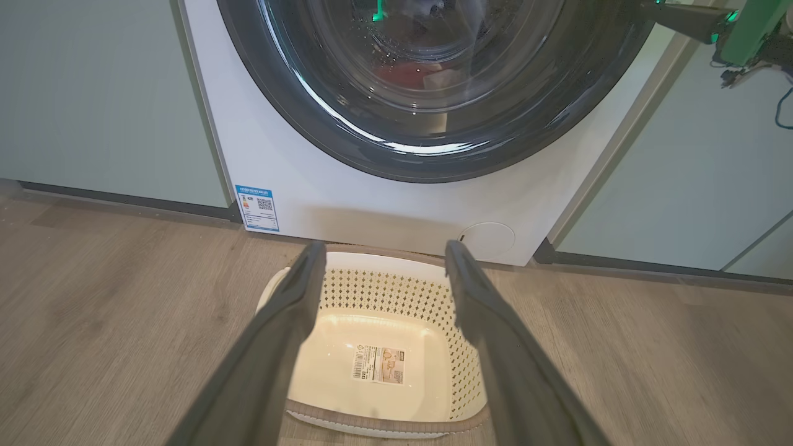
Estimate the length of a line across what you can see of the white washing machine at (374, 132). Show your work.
Actual size ≈ 62.6 cm
Edge pixels: (214, 132), (613, 132)
Size in the image = 613 - 214 = 399 px
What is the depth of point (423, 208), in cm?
57.6
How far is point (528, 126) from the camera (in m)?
0.408
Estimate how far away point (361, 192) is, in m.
0.562
